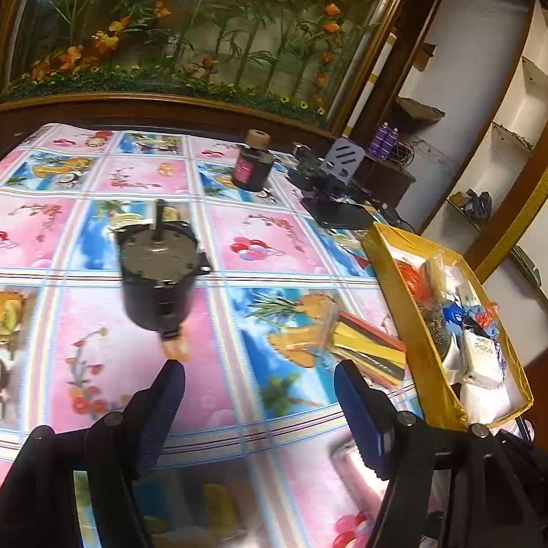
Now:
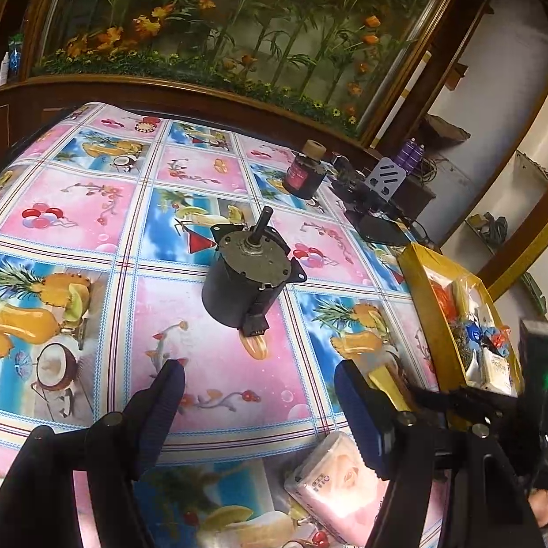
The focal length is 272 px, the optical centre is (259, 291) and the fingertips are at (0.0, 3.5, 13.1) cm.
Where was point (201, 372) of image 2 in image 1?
[116, 378]
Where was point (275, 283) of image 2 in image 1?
[176, 279]
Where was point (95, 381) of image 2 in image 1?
[21, 389]
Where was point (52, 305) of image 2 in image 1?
out of view
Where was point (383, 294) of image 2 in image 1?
[340, 281]
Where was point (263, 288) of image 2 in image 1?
[161, 285]
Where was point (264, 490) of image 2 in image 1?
[179, 501]
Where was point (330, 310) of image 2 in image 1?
[270, 303]
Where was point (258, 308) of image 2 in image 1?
[165, 307]
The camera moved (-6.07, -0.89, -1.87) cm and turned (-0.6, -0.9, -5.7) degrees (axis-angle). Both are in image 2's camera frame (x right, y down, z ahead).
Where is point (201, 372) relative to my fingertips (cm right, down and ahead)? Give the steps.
In image 1: (116, 378)
Lens distortion: too large to triangulate
Depth by eye ≈ 18.2 cm
Right of the camera ≈ -4.1 cm
Down from the camera ≈ 5.7 cm
Offset = (right, down, depth) − fingertips = (-4.1, 5.7, 18.2) − (0.0, 3.5, 13.1) = (-4.1, 2.2, 5.1) cm
Is that point where the fingertips would close? no
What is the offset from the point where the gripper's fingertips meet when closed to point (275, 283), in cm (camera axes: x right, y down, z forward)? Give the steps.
In image 1: (176, 279)
Lens distortion: small
Without the rotation = (176, 279) rotated by (0.6, 0.9, 5.7) degrees = (182, 268)
Parallax in x = 182 − 275 = -93 px
Pixels from centre = 182 − 259 = -77 px
Depth = (focal length × move right − pixels from centre × move ahead) / parallax = (272 × (-6.07) − (-77) × (-1.87)) / (-93) = (-1651.04 − 143.99) / (-93) = -1795.03 / (-93) = 19.3 cm
Right of the camera = (x − centre x) × depth / focal length = (275 − 259) × 19.3 / 272 = 1.1 cm
Down from the camera = (y − centre y) × depth / focal length = (283 − 291) × 19.3 / 272 = -0.6 cm
Offset = (right, down, depth) − fingertips = (1.1, -0.6, 19.3) − (0.0, 3.5, 13.1) = (1.1, -4.1, 6.2) cm
Is that point where the fingertips would close? no
